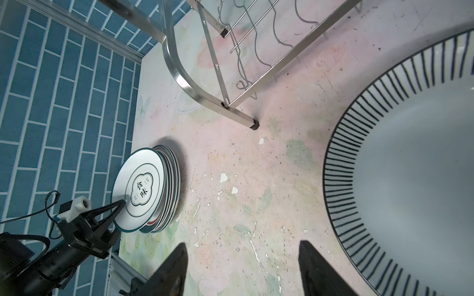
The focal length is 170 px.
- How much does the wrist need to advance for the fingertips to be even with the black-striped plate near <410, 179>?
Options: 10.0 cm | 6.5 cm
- 6.5 cm
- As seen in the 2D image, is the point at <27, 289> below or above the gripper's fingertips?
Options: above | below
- below
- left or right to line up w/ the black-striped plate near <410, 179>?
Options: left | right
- right
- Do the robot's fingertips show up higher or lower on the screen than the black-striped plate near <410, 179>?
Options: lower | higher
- lower
